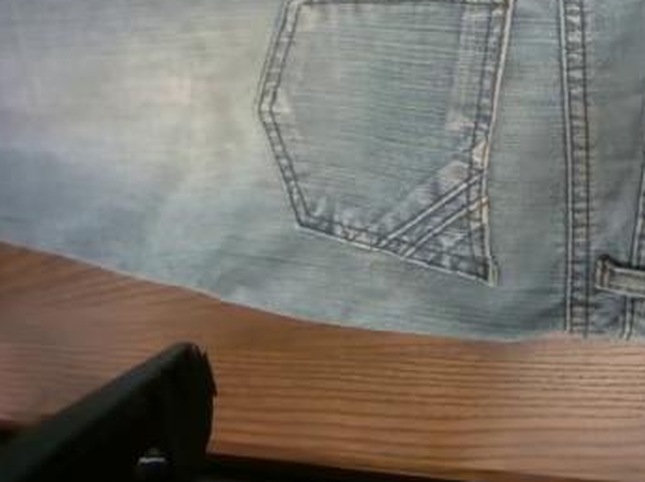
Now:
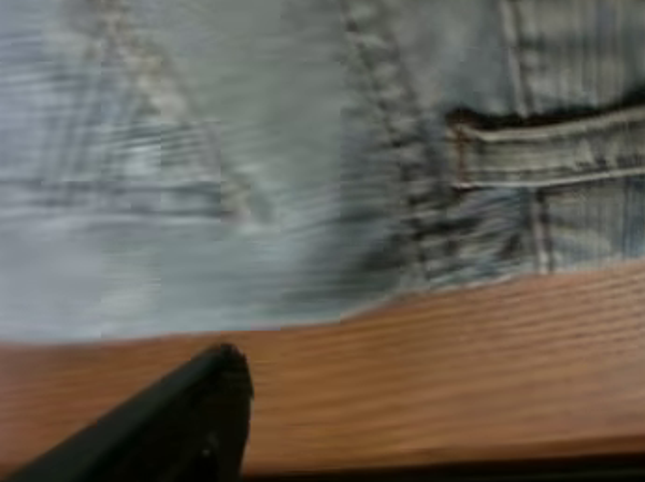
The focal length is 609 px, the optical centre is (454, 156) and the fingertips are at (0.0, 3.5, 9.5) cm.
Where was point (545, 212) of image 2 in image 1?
[633, 308]
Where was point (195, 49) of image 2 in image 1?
[505, 200]
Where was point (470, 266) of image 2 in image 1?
[592, 325]
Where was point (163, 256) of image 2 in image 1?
[427, 288]
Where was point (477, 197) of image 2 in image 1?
[603, 295]
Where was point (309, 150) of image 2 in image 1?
[532, 255]
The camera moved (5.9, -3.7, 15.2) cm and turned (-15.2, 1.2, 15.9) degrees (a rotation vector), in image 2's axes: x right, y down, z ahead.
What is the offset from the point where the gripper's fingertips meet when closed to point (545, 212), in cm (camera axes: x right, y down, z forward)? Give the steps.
In image 1: (633, 308)
Lens distortion: small
Without the rotation = (633, 308) rotated by (15.2, -1.2, -15.9) degrees = (628, 94)
Shift in y = 94 - 212 = -118 px
Pixels from centre = 94 - 156 = -62 px
Depth = (focal length * move down - pixels from centre * move ahead) / shift = (609 * (-3.7) - (-62) * 15.2) / (-118) = (-2253.3 - (-942.4)) / (-118) = -1310.9 / (-118) = 11.1 cm
Right of the camera = (x - centre x) * depth / focal length = (545 - 454) * 11.1 / 609 = 1.7 cm
Down from the camera = (y - centre y) * depth / focal length = (212 - 156) * 11.1 / 609 = 1.0 cm
From the fingertips = (right, down, depth) - fingertips = (1.7, 1.0, 11.1) - (0.0, 3.5, 9.5) = (1.7, -2.5, 1.6) cm
Between the fingers? no
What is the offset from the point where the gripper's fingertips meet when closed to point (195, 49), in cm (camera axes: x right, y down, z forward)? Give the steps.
In image 1: (505, 200)
Lens distortion: small
Without the rotation = (505, 200) rotated by (15.2, -1.2, -15.9) degrees = (481, 25)
Shift in x = 481 - 195 = 286 px
Pixels from centre = 481 - 454 = 27 px
Depth = (focal length * move right - pixels from centre * move ahead) / shift = (609 * 5.9 - 27 * 15.2) / 286 = (3593.1 - 410.4) / 286 = 3182.7 / 286 = 11.1 cm
Right of the camera = (x - centre x) * depth / focal length = (195 - 454) * 11.1 / 609 = -4.7 cm
Down from the camera = (y - centre y) * depth / focal length = (49 - 156) * 11.1 / 609 = -2.0 cm
From the fingertips = (right, down, depth) - fingertips = (-4.7, -2.0, 11.1) - (0.0, 3.5, 9.5) = (-4.7, -5.5, 1.6) cm
Between the fingers? no
